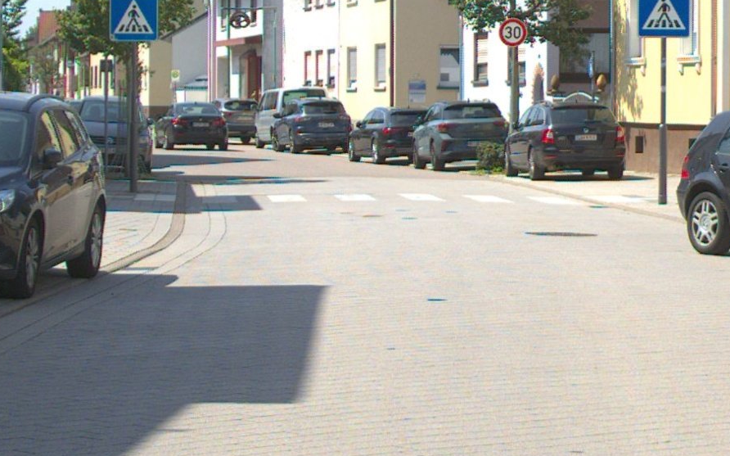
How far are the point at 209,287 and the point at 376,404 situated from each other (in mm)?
8467

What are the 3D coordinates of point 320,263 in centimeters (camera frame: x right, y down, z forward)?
(-40, 31, 2532)

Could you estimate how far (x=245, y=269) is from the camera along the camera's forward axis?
80.3 ft

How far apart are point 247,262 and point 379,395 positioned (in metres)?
11.3

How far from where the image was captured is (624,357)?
16.7m

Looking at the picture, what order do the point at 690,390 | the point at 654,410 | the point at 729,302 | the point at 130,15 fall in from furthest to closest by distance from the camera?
1. the point at 130,15
2. the point at 729,302
3. the point at 690,390
4. the point at 654,410

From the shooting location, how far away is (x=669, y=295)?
2150 centimetres

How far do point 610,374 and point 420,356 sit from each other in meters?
1.30

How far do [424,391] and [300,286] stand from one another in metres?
7.71

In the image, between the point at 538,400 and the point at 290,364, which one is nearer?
the point at 538,400

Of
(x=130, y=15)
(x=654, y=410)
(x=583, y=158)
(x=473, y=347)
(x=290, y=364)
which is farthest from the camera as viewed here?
(x=583, y=158)

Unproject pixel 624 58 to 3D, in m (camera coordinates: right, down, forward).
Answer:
(6.22, -4.04, 67.05)

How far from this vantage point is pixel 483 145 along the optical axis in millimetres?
61815

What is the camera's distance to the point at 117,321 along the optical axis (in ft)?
61.5

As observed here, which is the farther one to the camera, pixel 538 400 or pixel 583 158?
pixel 583 158

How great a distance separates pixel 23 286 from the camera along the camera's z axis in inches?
799

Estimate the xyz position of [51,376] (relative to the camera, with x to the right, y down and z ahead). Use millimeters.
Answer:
(-1726, 808, 15548)

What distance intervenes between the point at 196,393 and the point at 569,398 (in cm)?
192

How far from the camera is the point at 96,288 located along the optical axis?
22.2m

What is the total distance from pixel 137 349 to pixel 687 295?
6.07m

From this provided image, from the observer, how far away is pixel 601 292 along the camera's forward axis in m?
21.8

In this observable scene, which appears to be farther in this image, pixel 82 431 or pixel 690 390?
pixel 690 390

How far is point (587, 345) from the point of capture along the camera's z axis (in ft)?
57.0
